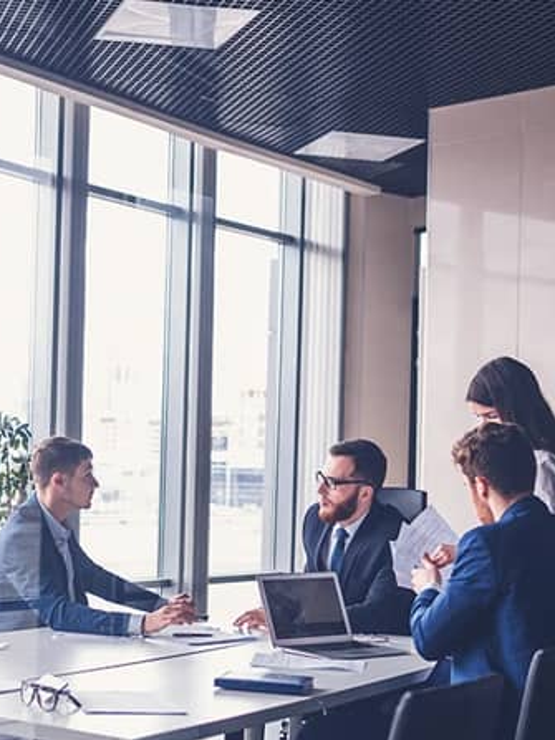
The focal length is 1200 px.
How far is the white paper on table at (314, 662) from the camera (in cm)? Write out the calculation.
Opposite edges: (251, 659), (363, 663)
Real span ≈ 31.9 cm
Apparent span = sqrt((363 - 251)^2 + (663 - 659)^2) = 112 px
Distance from the camera = focal length * real span / apparent span = 1200 * 31.9 / 112 = 341.8 cm
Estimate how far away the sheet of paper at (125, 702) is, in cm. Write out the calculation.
Opposite edges: (81, 705), (185, 707)
Real span ≈ 23.6 cm
Apparent span = sqrt((185 - 81)^2 + (707 - 705)^2) = 104 px
Distance from the camera = focal length * real span / apparent span = 1200 * 23.6 / 104 = 272.3 cm
